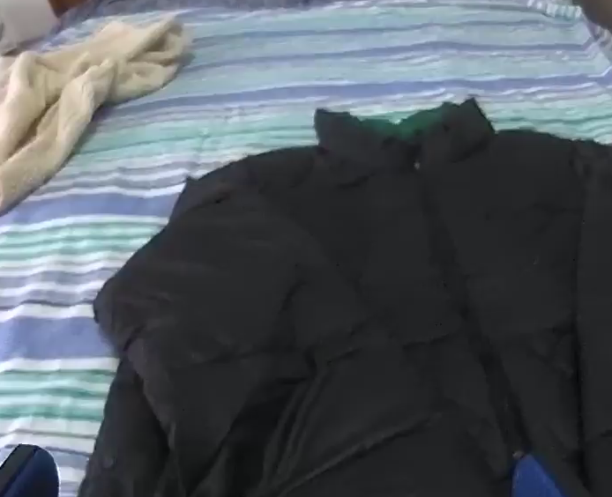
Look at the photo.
Taking 9 inches as the threshold, is the black puffer jacket seen at column 429, row 383 beyond it from the camera? (yes/no)
yes
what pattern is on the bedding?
It has stripes in blue, green and white.
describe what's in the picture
A black puffer jacket is laid out on a striped cloth, with a crumpled cream fleecy item at the upper left and blue gripper tips at the bottom edge.
how far apart the black puffer jacket seen at column 429, row 383 and the cream garment seen at column 49, row 119
Use inches.
approximately 27.1 inches
Estimate how far from the lens the cream garment seen at column 49, row 119 is. Use inches.
approximately 29.3 inches
